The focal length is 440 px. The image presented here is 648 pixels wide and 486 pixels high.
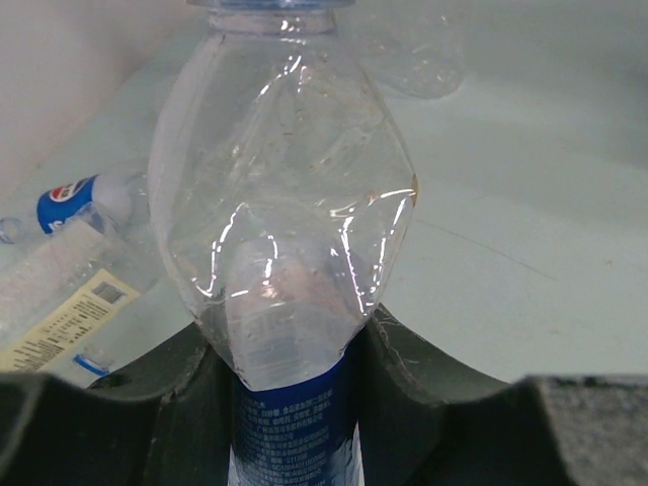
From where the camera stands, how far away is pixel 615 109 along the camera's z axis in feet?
1.23

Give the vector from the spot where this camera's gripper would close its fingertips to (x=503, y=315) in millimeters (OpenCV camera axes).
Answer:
(136, 34, 165)

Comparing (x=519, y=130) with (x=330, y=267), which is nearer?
(x=330, y=267)

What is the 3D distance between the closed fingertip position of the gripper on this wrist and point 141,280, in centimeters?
29.8

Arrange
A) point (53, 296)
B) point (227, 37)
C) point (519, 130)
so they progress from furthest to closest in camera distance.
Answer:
point (519, 130), point (53, 296), point (227, 37)

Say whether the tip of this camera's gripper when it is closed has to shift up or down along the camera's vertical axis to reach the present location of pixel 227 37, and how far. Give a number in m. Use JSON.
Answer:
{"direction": "up", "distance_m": 0.055}

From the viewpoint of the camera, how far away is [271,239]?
0.09 m

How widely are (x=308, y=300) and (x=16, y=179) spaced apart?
25.54 inches

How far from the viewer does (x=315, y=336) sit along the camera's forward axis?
9.1 cm

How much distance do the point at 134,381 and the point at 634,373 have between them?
1.019ft

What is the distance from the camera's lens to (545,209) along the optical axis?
34.7 cm

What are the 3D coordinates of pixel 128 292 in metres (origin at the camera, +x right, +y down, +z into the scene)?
(-0.177, 0.044, 0.384)

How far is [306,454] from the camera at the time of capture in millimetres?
102

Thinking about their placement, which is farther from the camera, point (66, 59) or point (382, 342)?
point (66, 59)

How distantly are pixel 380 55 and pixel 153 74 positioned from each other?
1.092 feet

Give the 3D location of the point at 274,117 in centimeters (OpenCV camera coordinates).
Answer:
(-1.0, -2.4, 8.5)

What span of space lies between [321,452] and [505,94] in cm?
40.2

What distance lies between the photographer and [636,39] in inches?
15.89

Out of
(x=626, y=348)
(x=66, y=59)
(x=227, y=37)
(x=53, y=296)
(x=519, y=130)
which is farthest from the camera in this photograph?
(x=66, y=59)

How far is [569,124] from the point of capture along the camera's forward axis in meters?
0.38

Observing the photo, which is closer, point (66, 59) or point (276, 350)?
point (276, 350)

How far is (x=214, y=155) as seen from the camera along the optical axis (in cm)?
8.5

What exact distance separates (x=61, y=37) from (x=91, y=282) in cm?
39.4

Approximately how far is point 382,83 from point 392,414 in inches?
17.50

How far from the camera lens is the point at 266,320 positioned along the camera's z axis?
0.09 metres

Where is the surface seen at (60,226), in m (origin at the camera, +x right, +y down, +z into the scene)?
(-0.273, -0.017, 0.437)

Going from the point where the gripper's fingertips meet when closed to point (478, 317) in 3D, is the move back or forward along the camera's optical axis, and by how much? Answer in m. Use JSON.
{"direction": "forward", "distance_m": 0.170}
